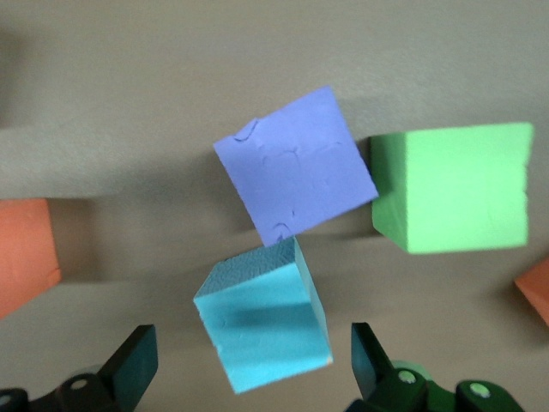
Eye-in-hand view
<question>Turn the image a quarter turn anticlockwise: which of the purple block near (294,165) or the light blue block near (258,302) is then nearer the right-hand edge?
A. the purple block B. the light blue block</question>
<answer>B.</answer>
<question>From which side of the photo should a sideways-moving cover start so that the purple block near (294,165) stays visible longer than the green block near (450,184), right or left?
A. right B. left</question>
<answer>A.</answer>
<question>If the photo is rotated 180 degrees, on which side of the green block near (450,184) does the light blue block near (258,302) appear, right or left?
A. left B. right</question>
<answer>B.</answer>
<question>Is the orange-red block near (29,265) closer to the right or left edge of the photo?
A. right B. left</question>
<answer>B.</answer>
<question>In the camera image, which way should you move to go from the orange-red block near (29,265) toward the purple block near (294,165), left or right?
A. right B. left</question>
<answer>A.</answer>
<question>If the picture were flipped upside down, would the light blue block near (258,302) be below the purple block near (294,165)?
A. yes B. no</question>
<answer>B.</answer>
